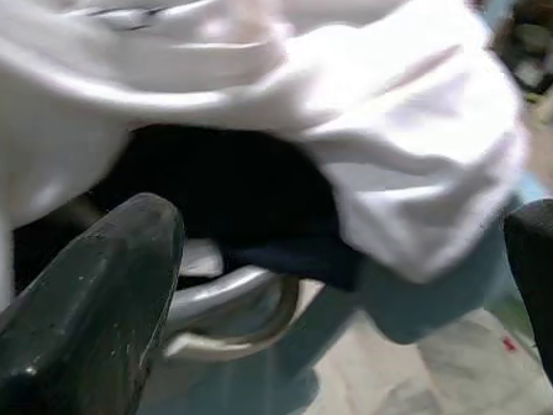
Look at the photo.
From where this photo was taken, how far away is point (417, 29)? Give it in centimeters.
Close to 27.2 centimeters.
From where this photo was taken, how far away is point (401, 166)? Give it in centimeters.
Close to 25.3 centimeters.
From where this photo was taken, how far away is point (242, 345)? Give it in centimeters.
Close to 30.3 centimeters.
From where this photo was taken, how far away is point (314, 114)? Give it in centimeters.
Close to 24.0 centimeters.
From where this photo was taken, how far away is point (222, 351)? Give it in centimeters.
Close to 28.9 centimeters.
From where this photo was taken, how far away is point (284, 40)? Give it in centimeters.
Close to 22.3 centimeters.
